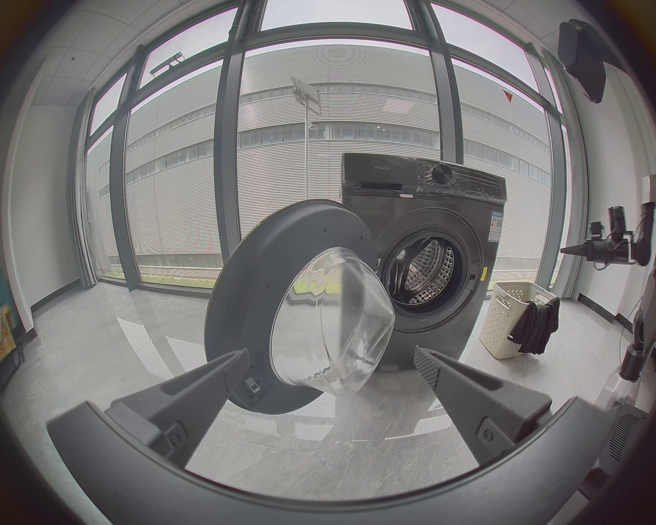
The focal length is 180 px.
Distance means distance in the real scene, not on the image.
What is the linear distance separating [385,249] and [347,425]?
0.61 metres

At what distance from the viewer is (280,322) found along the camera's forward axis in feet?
0.79

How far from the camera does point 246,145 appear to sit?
3.289 ft

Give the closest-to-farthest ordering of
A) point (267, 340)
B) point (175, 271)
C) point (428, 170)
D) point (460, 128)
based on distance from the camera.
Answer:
1. point (267, 340)
2. point (428, 170)
3. point (460, 128)
4. point (175, 271)

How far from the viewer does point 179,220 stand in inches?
46.46

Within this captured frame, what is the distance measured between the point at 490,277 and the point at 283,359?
74.2 cm

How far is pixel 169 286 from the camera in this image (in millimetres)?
1359

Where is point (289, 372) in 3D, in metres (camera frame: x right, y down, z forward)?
(-0.061, 0.179, 0.259)

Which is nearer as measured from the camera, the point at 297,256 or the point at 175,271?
the point at 297,256

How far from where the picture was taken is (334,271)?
281mm

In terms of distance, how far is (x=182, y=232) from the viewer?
1.21 m

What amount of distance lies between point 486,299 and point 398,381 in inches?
47.50

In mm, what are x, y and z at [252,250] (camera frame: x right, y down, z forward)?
(-90, -15, 203)

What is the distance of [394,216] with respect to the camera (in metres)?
0.48

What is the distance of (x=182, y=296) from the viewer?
128.9 centimetres

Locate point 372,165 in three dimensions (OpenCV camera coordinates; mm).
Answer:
(121, -262, 436)

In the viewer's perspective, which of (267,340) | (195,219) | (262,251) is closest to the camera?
(262,251)

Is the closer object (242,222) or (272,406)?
(272,406)

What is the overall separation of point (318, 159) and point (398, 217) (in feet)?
2.61

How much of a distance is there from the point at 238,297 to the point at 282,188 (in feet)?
3.46

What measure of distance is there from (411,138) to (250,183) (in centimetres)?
111.2

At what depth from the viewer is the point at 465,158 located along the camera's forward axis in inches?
35.97

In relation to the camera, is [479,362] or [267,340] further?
[479,362]
